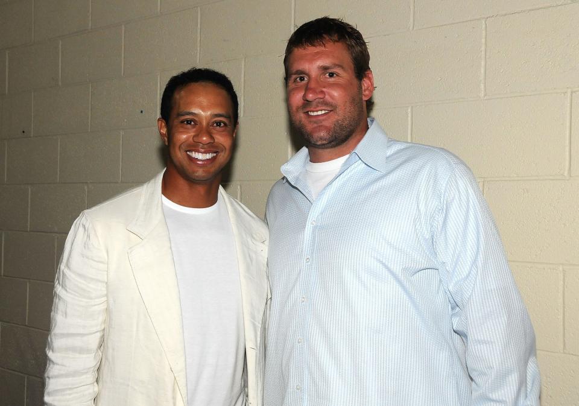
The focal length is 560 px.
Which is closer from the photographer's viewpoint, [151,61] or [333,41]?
[333,41]

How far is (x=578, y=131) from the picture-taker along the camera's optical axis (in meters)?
1.77

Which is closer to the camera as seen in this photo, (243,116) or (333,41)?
(333,41)

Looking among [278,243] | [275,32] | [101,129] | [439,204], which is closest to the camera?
[439,204]

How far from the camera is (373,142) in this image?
174cm

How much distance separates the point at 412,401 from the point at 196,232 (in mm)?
851

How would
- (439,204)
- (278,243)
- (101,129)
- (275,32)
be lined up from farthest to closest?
1. (101,129)
2. (275,32)
3. (278,243)
4. (439,204)

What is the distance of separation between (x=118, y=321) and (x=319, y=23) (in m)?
1.15

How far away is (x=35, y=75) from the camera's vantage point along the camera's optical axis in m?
3.28

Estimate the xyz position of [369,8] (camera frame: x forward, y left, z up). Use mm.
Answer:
(2184, -309, 753)

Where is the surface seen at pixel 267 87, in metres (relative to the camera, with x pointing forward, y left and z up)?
(2.46, 0.10, 0.50)

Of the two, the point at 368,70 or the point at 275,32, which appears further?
the point at 275,32

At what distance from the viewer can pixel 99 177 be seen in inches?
118

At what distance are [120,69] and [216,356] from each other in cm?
178

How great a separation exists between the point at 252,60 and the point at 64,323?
139 cm

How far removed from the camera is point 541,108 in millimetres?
1825

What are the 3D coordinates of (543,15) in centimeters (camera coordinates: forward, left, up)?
(183, -82, 60)

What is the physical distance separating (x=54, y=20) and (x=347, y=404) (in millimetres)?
2734

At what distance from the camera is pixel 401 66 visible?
2109 millimetres

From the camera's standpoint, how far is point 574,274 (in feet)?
5.82

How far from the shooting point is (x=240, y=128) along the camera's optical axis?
2557mm

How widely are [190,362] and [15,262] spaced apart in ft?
6.81

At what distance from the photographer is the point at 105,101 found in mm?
2982
